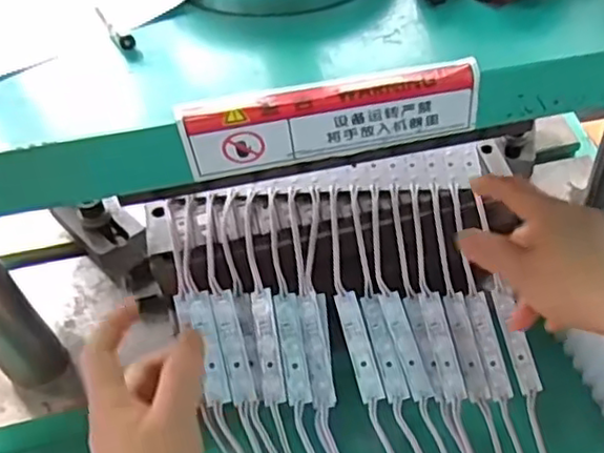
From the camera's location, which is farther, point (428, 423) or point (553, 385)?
point (553, 385)

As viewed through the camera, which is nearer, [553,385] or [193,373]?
[193,373]

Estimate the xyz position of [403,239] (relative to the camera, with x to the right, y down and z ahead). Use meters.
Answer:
(0.075, 0.010, 0.474)

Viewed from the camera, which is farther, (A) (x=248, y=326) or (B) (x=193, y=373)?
(A) (x=248, y=326)

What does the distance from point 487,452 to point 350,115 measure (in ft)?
0.809

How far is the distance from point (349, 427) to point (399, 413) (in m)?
0.034

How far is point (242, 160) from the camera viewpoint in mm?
345

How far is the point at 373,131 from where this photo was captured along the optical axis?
34.7cm

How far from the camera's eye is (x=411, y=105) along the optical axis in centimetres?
34.0

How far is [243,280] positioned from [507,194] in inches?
7.35

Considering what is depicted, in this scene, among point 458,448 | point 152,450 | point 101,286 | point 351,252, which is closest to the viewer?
point 152,450

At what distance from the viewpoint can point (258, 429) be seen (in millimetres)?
422

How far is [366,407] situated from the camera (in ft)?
1.401

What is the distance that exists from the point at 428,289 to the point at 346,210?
0.082 m

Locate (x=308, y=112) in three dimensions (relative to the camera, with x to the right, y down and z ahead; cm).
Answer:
(0.6, -5.3, 33.1)

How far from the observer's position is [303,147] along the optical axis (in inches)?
13.66

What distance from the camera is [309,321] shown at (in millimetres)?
452

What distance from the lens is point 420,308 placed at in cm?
45.7

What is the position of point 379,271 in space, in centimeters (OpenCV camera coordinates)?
(5.7, 3.3, 46.9)

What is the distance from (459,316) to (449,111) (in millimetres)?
168

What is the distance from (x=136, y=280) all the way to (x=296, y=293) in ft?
0.456

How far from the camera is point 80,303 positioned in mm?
540

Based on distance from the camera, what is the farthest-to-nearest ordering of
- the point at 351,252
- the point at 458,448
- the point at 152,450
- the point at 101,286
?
the point at 101,286, the point at 351,252, the point at 458,448, the point at 152,450
